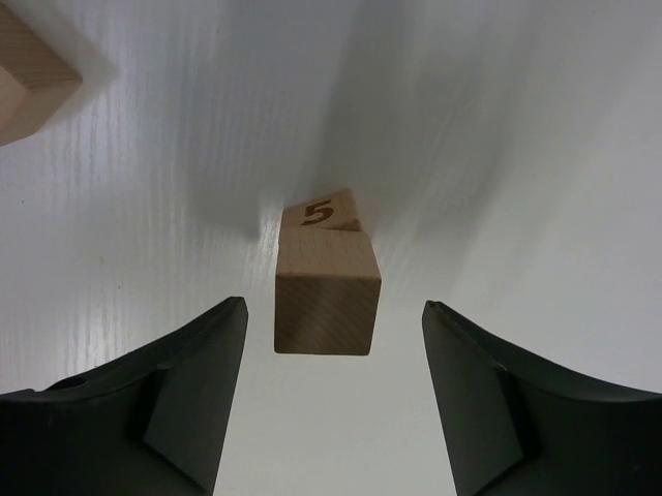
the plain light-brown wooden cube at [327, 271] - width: 0.029 m
